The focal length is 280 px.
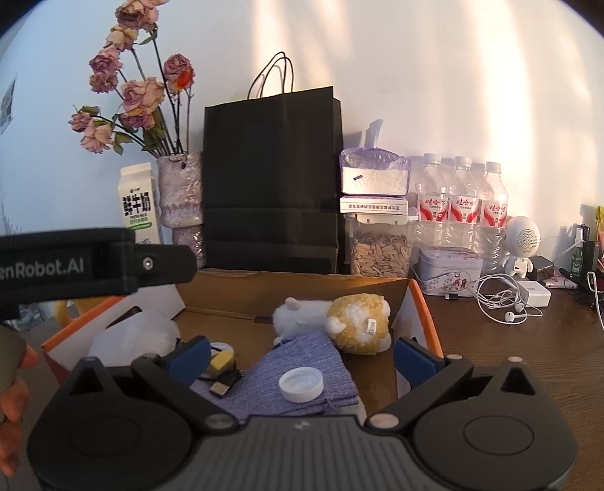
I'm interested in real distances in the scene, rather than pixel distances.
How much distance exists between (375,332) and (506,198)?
1.363ft

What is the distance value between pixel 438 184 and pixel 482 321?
25.9 cm

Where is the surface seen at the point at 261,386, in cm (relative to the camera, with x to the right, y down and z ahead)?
(-3.2, 8.6, 19.9)

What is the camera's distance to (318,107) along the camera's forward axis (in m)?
0.383

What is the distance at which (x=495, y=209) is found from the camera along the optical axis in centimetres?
41.8

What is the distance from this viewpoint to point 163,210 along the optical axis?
1.669ft

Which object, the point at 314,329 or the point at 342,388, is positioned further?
the point at 314,329

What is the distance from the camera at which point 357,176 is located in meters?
0.389

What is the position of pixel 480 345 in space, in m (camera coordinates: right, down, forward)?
(0.214, 0.088, 0.283)

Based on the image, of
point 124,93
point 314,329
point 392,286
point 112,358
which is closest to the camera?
point 112,358

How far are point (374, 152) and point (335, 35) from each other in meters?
0.312

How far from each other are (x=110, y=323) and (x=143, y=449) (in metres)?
0.283

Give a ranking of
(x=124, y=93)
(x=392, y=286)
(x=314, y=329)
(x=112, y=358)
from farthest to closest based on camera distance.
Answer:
(x=124, y=93) > (x=392, y=286) > (x=314, y=329) > (x=112, y=358)

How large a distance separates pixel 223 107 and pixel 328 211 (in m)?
0.276

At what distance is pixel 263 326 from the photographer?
1.139 ft

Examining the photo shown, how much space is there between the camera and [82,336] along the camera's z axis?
0.215 meters

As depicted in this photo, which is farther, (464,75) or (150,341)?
(464,75)

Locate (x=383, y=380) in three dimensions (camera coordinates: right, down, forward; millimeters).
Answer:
(77, 103, 247)

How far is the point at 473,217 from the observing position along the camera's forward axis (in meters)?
0.436

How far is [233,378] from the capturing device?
215 millimetres

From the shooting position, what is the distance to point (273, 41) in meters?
0.444

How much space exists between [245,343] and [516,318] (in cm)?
38.3
